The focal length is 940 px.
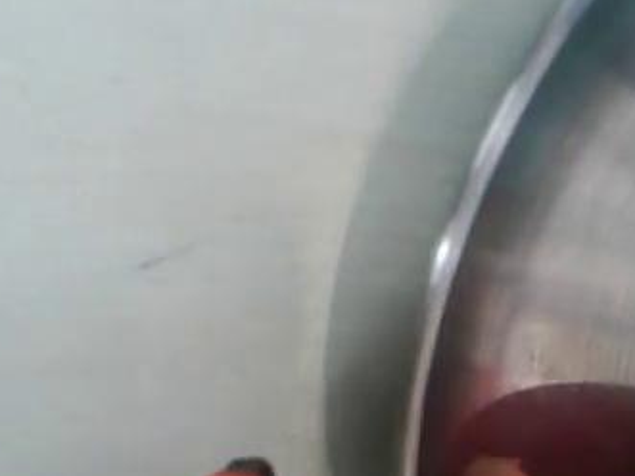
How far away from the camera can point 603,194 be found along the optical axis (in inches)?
6.15

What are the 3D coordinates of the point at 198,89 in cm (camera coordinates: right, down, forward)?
(-1.9, -2.3, 15.1)

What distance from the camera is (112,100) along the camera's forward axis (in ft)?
0.484

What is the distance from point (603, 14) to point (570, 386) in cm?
6.2

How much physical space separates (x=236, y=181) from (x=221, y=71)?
18 millimetres

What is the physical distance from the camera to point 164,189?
0.502 feet

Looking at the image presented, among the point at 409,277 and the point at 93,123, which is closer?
the point at 93,123

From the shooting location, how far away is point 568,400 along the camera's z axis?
0.160 meters

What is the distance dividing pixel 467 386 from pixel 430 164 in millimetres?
39

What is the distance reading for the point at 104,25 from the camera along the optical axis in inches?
5.70

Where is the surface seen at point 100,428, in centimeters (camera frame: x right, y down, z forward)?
(-3.6, 3.2, 15.9)

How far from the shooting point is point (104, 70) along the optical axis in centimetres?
14.6

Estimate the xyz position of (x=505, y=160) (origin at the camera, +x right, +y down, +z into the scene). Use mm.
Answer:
(31, -13, 153)

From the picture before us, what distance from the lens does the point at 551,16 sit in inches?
6.23

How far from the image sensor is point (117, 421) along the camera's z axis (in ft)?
0.524

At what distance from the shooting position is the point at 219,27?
0.149 meters

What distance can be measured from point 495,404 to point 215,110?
6.7 cm

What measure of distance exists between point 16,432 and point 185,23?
0.233ft

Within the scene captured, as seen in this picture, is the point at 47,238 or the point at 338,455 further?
the point at 338,455
